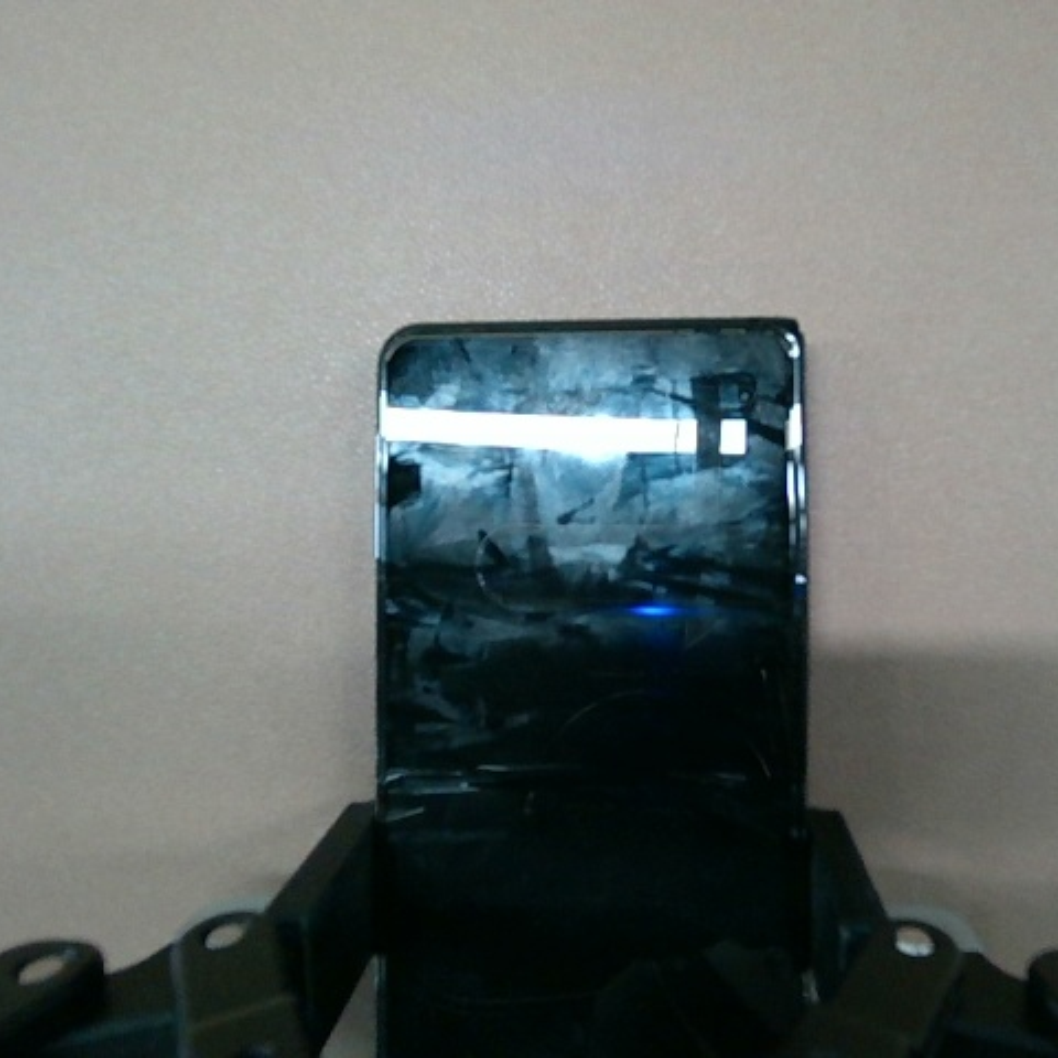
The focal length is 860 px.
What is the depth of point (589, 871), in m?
0.138
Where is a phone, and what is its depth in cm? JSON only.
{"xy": [591, 527], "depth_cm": 13.9}
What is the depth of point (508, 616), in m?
0.139
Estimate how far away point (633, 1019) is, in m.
0.137
